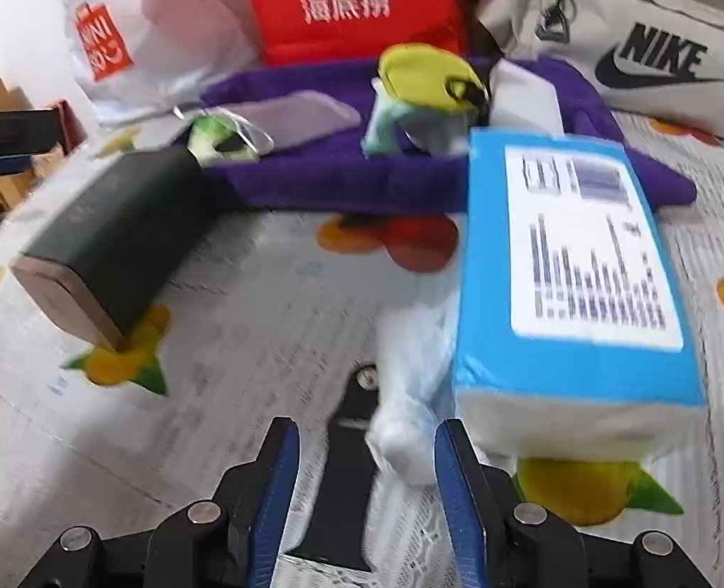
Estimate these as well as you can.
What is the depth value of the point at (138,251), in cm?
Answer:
approx. 22.7 centimeters
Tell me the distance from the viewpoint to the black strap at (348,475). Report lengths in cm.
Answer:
approx. 16.3 centimeters
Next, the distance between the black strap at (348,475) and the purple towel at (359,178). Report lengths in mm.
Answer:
approx. 170 millimeters
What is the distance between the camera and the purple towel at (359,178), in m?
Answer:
approx. 0.256 meters
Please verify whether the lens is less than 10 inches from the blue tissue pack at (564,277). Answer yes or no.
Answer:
yes
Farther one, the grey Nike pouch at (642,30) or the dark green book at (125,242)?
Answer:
the grey Nike pouch
